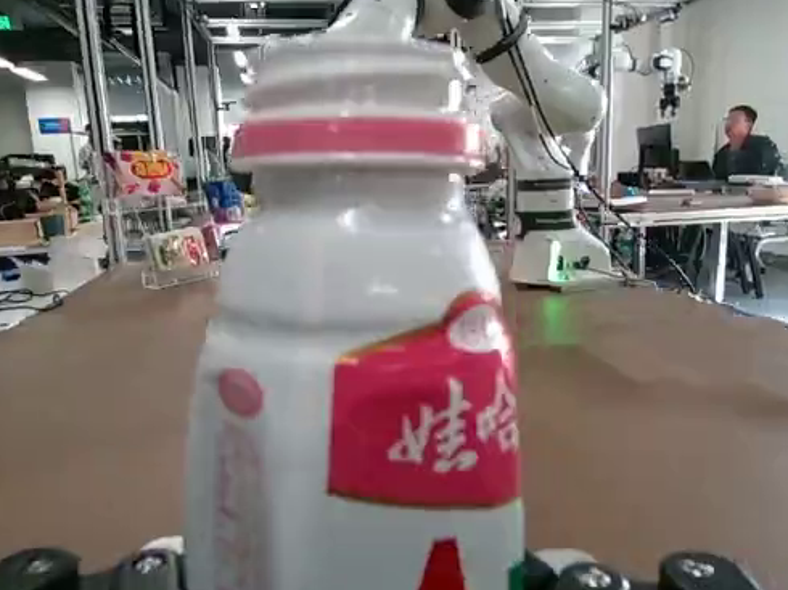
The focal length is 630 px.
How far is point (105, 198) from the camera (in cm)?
140.0
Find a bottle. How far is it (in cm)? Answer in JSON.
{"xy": [354, 524], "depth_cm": 8.4}
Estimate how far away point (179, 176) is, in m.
1.457
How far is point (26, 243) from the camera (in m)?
2.396
